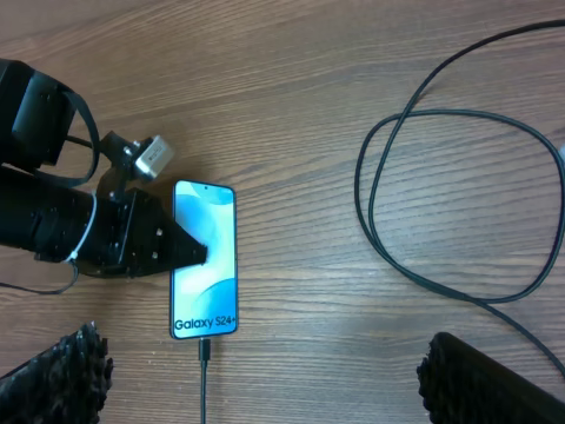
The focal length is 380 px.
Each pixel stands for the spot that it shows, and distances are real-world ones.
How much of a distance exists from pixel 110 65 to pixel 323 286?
0.41m

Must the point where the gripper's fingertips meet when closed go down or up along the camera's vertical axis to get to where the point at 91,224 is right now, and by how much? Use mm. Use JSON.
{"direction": "up", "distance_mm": 25}

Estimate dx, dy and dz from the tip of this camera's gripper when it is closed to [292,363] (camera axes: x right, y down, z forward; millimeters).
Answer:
(13, 119, 294)

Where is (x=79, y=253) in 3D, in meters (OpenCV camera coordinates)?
(-0.157, 0.032, 0.291)

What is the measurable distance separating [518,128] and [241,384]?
38.0cm

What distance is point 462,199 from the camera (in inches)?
14.97

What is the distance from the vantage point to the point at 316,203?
0.41m

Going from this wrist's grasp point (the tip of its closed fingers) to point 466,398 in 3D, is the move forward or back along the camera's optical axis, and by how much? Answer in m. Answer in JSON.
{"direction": "back", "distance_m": 0.017}

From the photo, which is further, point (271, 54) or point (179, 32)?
point (179, 32)

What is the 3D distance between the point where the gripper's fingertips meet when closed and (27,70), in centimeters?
26.9

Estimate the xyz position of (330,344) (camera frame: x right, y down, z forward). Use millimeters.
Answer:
(48, 132, 383)

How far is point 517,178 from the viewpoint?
37.2 centimetres

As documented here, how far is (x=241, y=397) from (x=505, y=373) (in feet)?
1.21

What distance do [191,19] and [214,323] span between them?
15.25 inches

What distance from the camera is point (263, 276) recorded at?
1.351 feet

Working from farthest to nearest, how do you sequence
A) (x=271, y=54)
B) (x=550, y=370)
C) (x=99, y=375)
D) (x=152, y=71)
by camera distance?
(x=152, y=71) → (x=271, y=54) → (x=550, y=370) → (x=99, y=375)

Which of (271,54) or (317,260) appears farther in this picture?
(271,54)

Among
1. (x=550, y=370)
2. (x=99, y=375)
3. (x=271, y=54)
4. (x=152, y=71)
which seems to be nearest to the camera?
(x=99, y=375)

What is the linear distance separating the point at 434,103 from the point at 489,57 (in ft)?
0.24

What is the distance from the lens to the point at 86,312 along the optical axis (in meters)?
0.45

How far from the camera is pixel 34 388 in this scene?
63 millimetres

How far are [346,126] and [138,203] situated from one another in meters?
0.23

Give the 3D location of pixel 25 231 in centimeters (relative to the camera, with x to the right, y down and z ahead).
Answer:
(-18.2, 1.4, 26.3)

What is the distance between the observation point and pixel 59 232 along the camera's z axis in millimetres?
276

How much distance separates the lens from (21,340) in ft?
1.53

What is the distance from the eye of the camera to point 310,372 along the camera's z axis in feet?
1.26

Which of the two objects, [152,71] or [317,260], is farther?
[152,71]
